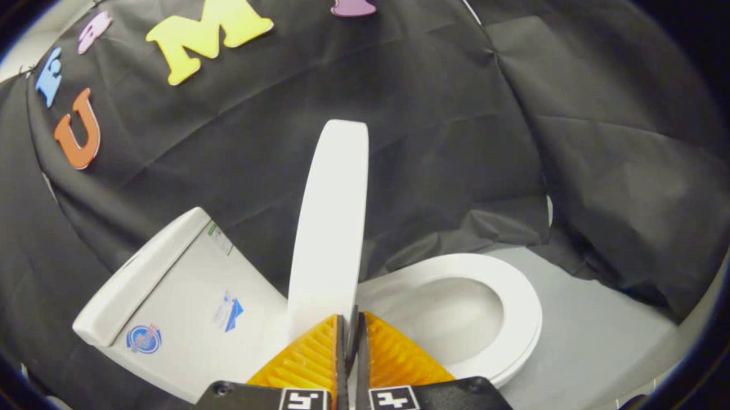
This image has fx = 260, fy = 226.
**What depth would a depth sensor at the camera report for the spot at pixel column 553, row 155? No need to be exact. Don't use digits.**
sixty-seven centimetres

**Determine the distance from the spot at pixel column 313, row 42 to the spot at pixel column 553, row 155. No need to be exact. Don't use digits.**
eighty-seven centimetres

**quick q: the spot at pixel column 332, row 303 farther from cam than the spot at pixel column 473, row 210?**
no

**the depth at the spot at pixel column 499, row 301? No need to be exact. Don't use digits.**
thirty-nine centimetres

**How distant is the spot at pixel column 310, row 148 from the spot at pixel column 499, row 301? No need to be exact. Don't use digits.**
seventy-six centimetres

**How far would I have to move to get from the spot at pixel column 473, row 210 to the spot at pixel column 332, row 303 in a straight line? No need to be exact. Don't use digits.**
one hundred six centimetres

